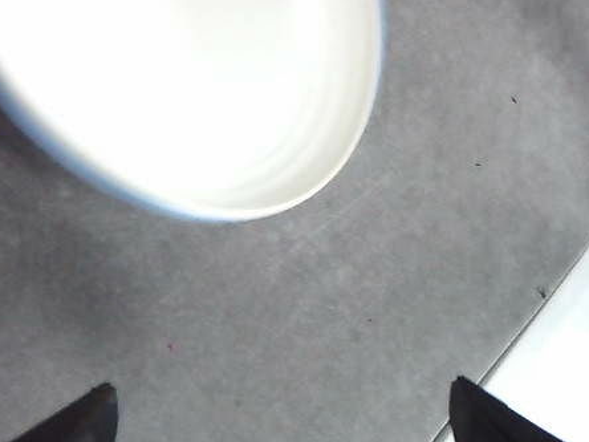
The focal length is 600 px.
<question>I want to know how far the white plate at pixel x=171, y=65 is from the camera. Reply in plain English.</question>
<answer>Judging by eye, the white plate at pixel x=171, y=65 is 31.0 centimeters from the camera.</answer>
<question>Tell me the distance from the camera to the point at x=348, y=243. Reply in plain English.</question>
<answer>Judging by eye, the point at x=348, y=243 is 38.3 centimeters from the camera.</answer>
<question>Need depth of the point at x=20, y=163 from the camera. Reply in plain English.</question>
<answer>Seen from the camera, the point at x=20, y=163 lies at a depth of 30.9 centimeters.</answer>
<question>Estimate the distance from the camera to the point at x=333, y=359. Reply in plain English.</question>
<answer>The point at x=333, y=359 has a depth from the camera of 35.2 centimeters.</answer>
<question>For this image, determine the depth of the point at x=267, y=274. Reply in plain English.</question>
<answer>The image puts the point at x=267, y=274 at a depth of 35.1 centimeters.</answer>
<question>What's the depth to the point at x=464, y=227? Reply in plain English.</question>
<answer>The point at x=464, y=227 has a depth from the camera of 42.9 centimeters.</answer>
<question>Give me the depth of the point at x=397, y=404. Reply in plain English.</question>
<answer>The point at x=397, y=404 has a depth from the camera of 36.0 centimeters.</answer>
